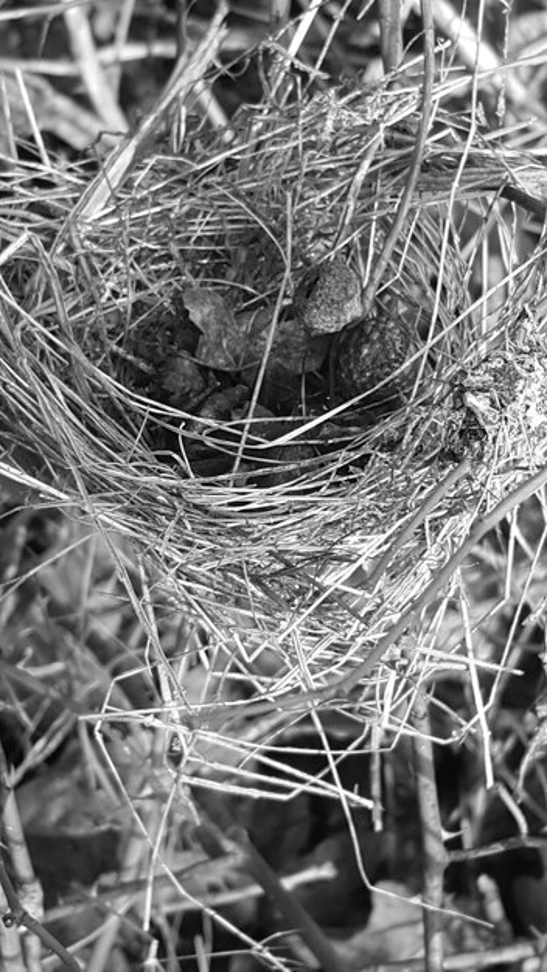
(1) Which has the lower depth value, the dry plant stem @ (417, 520) or the spot at (44, 792)?
[A] the dry plant stem @ (417, 520)
[B] the spot at (44, 792)
Solution: [A]
(2) Is the camera more than 50 cm away from the spot at (129, 185)?
[A] Yes
[B] No
Solution: [B]
(3) How far is the twig @ (429, 834) from me, looking through this camera?
[A] 10 cm
[B] 41 cm
[C] 20 cm
Solution: [B]
(4) The spot at (179, 272) is less than 20 cm from camera, true?
[A] Yes
[B] No
Solution: [B]
(5) Given 60 cm, is the spot at (331, 576) nearer the camera than that?
[A] No
[B] Yes
Solution: [B]
(6) If I drew a straight line from the twig @ (429, 834) to the dry plant stem @ (417, 520), how long would it be?
[A] 11 cm
[B] 5 cm
[C] 22 cm
Solution: [A]
